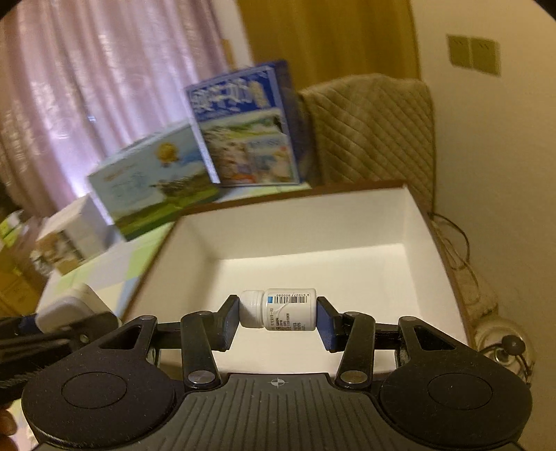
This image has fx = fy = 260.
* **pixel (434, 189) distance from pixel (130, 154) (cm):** 92.3
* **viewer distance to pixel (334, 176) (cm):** 67.8
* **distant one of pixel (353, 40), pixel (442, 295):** pixel (353, 40)
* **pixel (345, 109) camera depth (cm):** 59.6
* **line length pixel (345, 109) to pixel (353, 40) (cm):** 21.0
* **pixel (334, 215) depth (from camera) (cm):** 36.3
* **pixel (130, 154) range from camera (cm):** 47.7
